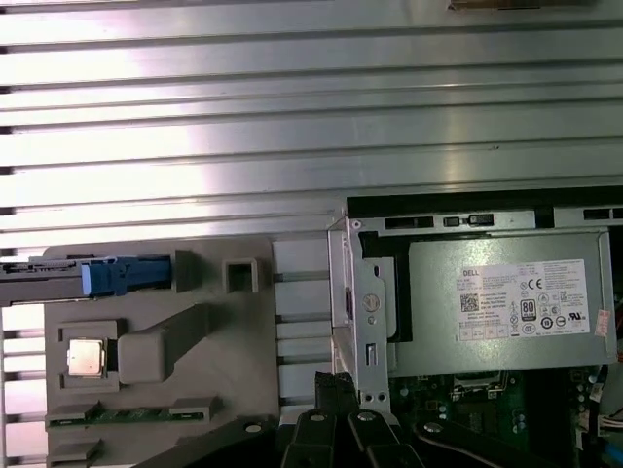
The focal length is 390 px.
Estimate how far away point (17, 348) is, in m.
0.367
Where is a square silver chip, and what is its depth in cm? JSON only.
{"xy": [85, 353], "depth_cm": 34.8}
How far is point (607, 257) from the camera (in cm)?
22.0
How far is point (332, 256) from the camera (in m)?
0.366
